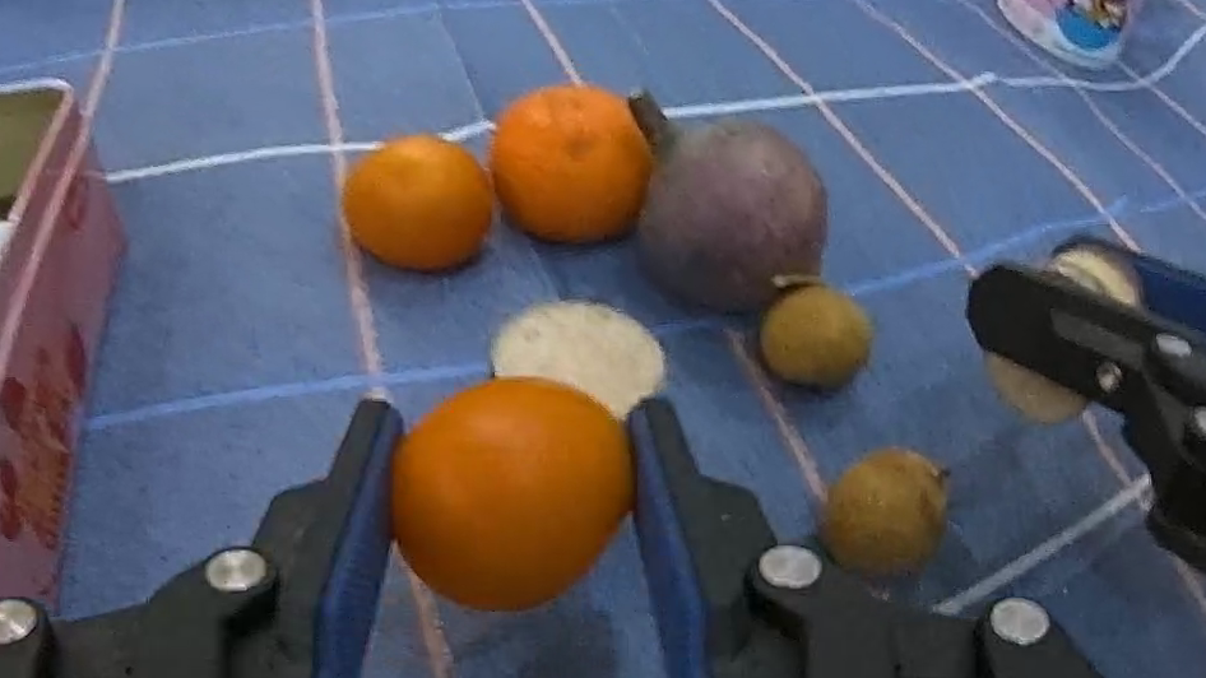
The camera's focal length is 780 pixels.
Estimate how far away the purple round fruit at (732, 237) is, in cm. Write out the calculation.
True size: about 4.6 cm
Endpoints: (727, 121), (736, 313)
Size in pixels = sqrt((736 - 727)^2 + (313 - 121)^2) = 192 px
Depth = focal length * true size / size in pixels = 780 * 4.6 / 192 = 18.7 cm
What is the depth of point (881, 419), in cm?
17.2
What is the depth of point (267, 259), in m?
0.20
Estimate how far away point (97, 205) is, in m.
0.18
